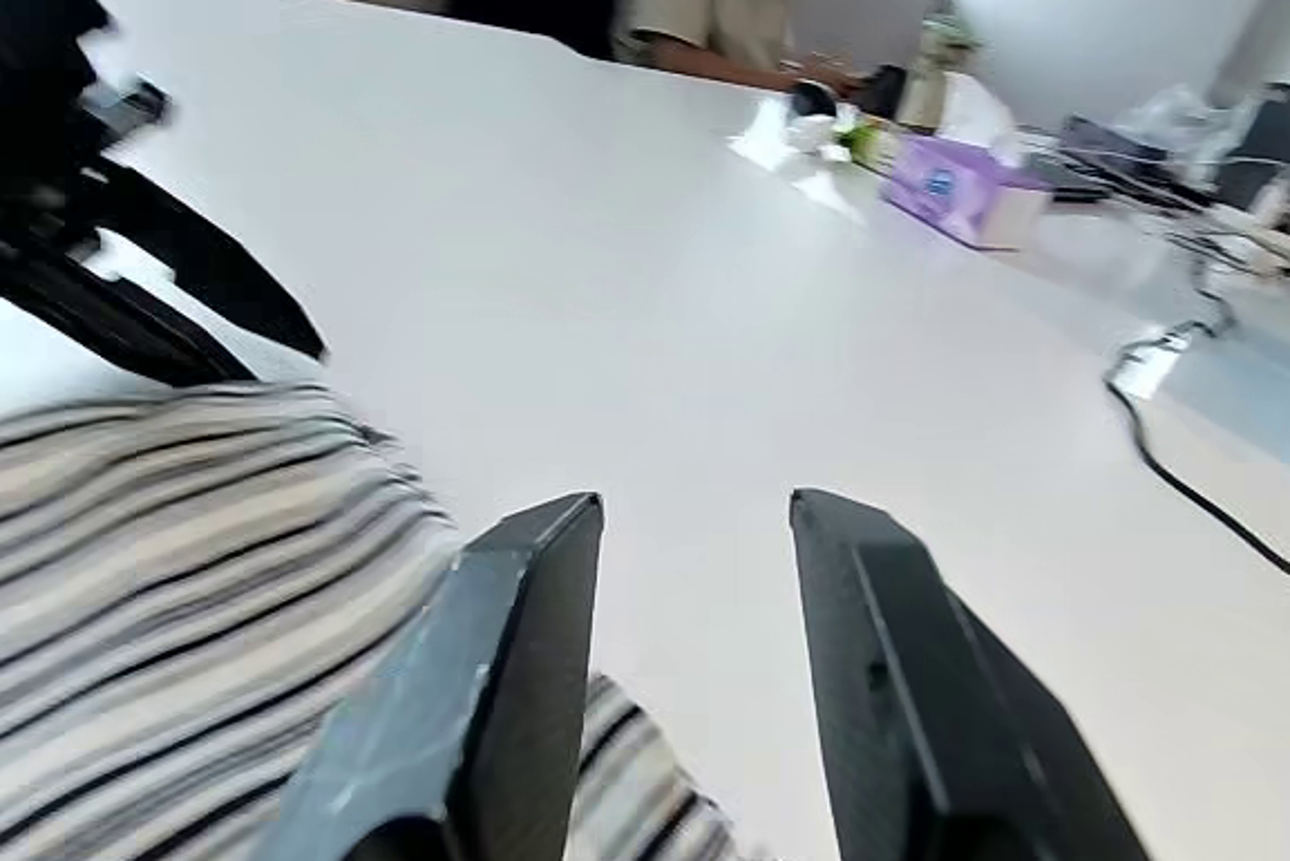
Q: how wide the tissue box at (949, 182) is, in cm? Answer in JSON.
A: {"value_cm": 8.3}
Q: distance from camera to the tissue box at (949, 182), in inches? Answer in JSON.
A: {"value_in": 25.6}
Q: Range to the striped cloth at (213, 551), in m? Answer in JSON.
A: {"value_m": 0.188}
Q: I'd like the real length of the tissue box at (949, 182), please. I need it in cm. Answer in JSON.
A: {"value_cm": 15.3}
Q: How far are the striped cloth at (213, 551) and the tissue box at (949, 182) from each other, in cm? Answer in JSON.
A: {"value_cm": 66.0}
